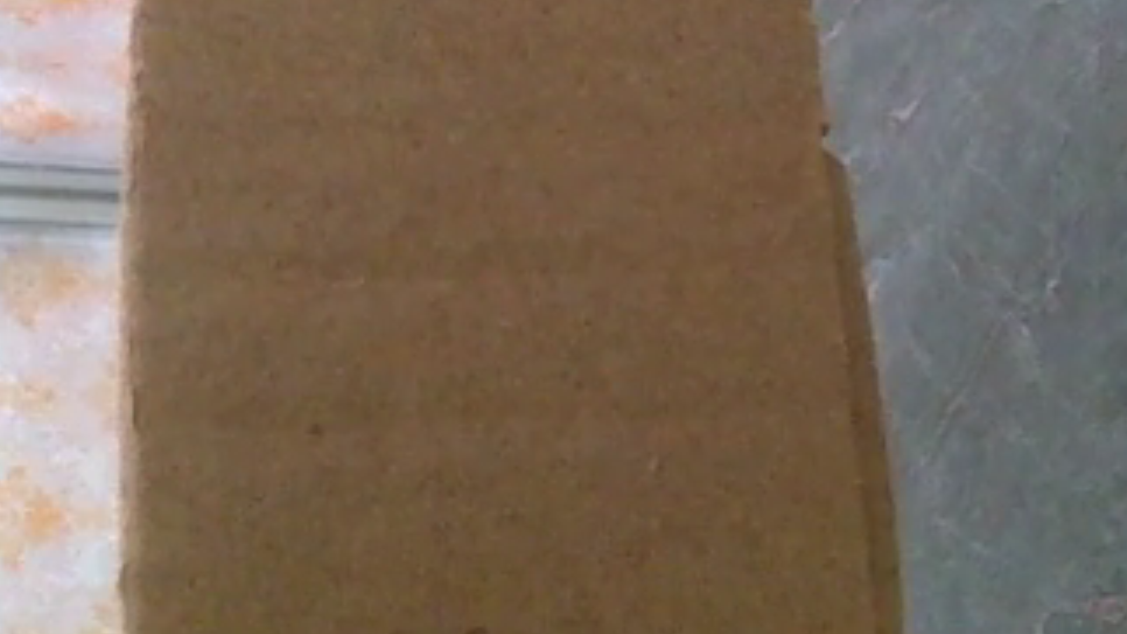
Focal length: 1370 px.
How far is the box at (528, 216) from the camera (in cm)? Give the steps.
Actual size: about 4.1 cm
Edge pixels: (126, 225), (844, 209)
Apparent size = sqrt((844 - 126)^2 + (225 - 209)^2) = 718 px
Distance = focal length * actual size / apparent size = 1370 * 4.1 / 718 = 7.8 cm
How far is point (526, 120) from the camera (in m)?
0.079
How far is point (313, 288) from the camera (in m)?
0.075
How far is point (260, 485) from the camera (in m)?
0.072
